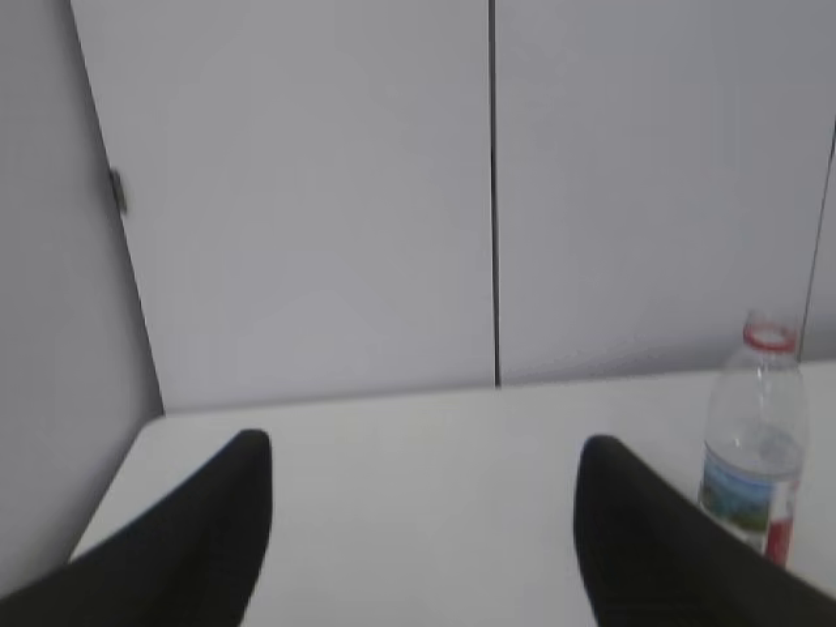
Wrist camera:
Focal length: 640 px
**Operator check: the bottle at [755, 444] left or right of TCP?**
right

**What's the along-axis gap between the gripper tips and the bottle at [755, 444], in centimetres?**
25.7

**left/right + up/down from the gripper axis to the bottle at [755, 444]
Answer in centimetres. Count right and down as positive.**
(21.5, 17.0)

